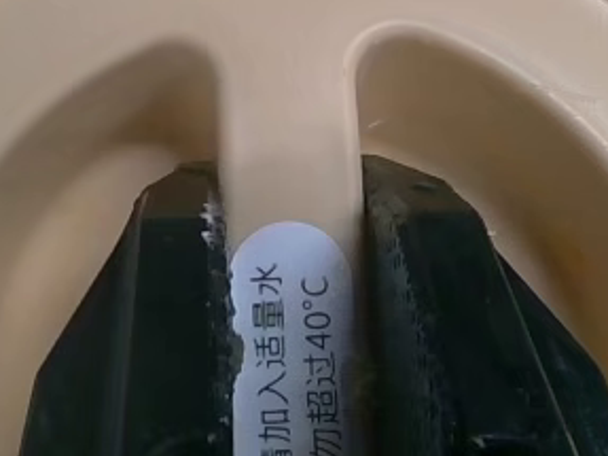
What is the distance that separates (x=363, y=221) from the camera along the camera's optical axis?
0.292 feet

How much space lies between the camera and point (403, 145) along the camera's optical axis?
11.2 centimetres

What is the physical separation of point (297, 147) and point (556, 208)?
0.115 feet

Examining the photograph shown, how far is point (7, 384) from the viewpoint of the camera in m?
0.101

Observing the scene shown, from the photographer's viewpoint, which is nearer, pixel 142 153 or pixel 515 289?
pixel 515 289

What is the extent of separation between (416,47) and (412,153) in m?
0.017

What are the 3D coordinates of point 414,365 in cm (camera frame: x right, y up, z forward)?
(0.9, -1.1, 7.0)

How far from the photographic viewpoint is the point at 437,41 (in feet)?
0.329

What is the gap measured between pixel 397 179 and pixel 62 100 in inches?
1.56

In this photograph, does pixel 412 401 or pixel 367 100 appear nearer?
pixel 412 401

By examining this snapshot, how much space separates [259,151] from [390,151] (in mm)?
26

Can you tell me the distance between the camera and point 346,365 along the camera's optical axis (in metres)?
0.083

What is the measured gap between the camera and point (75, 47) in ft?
0.315

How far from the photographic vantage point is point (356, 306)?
0.085 metres

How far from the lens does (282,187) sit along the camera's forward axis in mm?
90

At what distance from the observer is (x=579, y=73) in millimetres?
102

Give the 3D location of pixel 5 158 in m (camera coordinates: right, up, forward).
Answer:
(-0.035, 0.008, 0.094)

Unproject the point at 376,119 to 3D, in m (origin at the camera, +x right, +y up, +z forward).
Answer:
(0.009, 0.014, 0.108)

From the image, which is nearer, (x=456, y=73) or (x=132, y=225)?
(x=132, y=225)

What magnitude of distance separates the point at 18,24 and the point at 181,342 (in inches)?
2.10

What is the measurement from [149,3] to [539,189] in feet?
0.175
